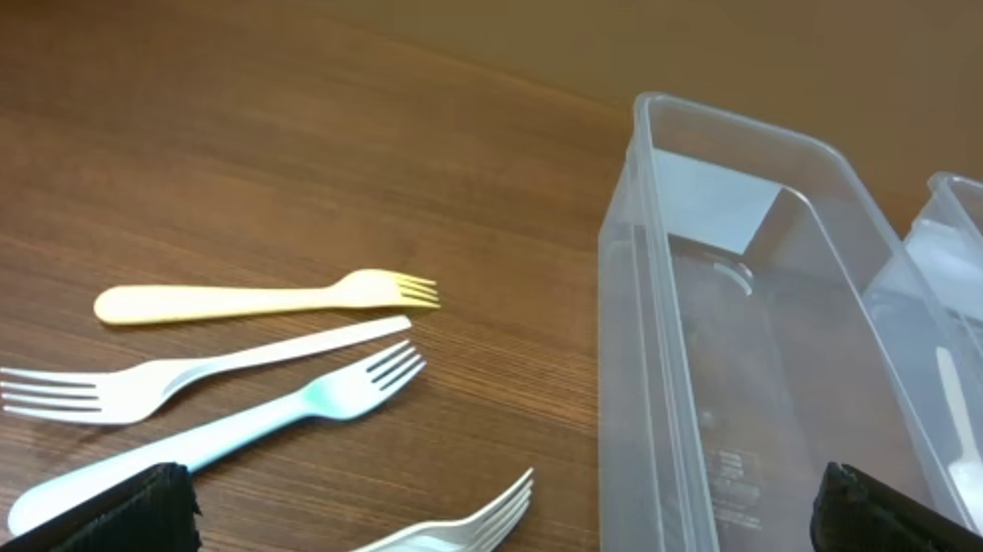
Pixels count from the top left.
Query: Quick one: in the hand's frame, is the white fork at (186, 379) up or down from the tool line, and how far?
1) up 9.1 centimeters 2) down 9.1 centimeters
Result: 2)
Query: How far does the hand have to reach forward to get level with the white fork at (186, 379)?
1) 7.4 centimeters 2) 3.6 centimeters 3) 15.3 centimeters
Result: 3)
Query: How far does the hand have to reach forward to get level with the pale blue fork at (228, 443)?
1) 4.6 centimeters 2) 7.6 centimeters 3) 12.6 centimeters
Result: 3)
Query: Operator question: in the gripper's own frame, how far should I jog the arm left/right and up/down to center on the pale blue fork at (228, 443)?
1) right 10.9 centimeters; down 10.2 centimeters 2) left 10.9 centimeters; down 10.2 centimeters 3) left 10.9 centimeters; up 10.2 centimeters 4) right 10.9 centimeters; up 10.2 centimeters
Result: 2)
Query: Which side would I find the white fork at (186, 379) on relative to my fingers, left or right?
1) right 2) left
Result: 2)
